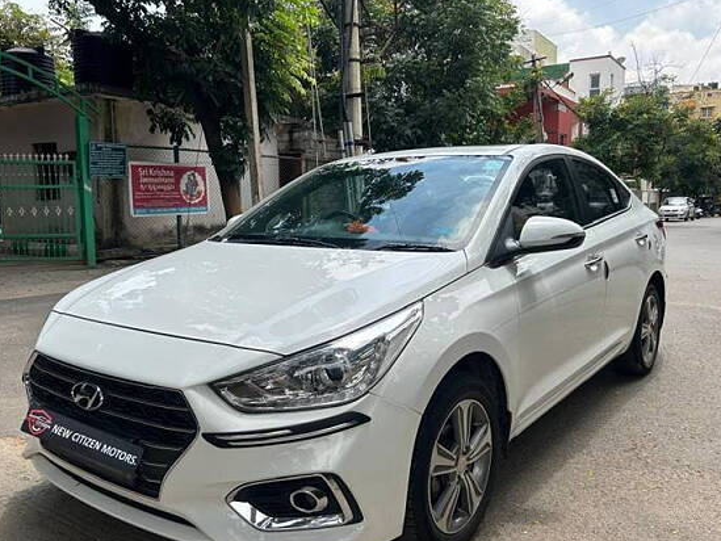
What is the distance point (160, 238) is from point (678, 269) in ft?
33.1

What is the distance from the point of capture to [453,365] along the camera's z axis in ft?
8.43

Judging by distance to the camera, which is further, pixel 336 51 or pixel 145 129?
pixel 336 51

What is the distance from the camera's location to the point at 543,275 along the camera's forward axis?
3311 mm

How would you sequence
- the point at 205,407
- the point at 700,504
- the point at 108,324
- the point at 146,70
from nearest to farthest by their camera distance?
the point at 205,407 → the point at 108,324 → the point at 700,504 → the point at 146,70

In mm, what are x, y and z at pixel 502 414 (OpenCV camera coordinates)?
(627, 636, 2995)

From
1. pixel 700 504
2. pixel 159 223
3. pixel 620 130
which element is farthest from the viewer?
pixel 620 130

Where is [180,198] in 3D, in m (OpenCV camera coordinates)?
(-3.51, -1.40, 13.22)

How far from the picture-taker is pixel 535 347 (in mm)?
3185

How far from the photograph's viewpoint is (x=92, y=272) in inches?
448

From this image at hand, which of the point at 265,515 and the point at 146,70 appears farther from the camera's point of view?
the point at 146,70

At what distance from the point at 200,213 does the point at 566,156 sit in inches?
429

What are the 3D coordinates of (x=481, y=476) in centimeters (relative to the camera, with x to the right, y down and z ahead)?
(50, 85, 281)

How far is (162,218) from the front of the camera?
14427 millimetres

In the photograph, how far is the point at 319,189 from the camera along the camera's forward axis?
392cm

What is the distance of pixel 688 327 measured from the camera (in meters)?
6.84

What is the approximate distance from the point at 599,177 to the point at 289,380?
3244 mm

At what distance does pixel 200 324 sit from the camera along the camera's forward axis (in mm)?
2398

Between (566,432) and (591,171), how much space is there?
1729 millimetres

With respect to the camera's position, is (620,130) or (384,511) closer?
(384,511)

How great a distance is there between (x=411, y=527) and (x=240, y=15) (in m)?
9.26

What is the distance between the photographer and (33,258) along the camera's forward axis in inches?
486

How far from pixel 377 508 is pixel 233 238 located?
1.91 meters
